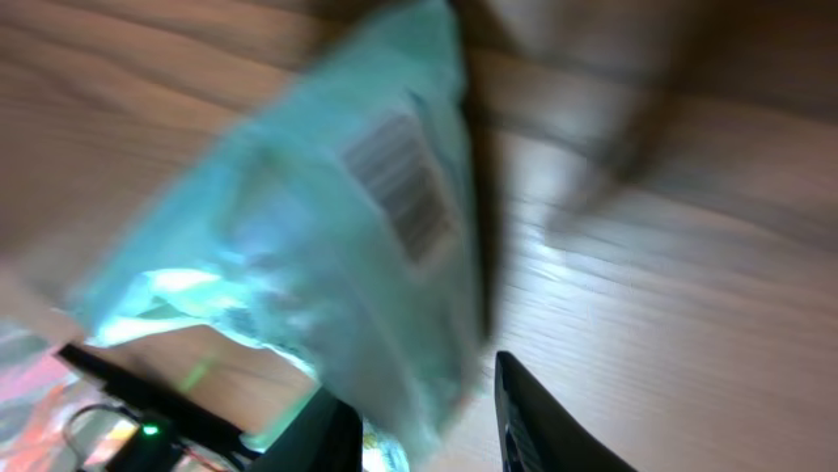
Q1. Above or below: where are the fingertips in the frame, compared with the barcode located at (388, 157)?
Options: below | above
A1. below

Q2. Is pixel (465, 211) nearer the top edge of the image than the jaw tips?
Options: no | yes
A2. yes

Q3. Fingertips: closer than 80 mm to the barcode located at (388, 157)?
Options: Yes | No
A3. Yes

